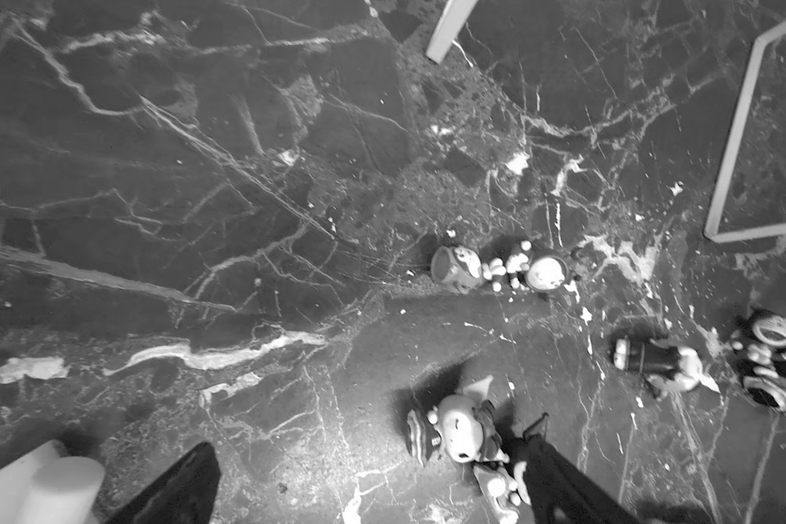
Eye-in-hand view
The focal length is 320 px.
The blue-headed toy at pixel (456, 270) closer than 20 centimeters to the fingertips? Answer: Yes.
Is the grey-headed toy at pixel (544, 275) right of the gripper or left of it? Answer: Right.
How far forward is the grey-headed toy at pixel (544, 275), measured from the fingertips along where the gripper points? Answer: 13.2 centimeters.
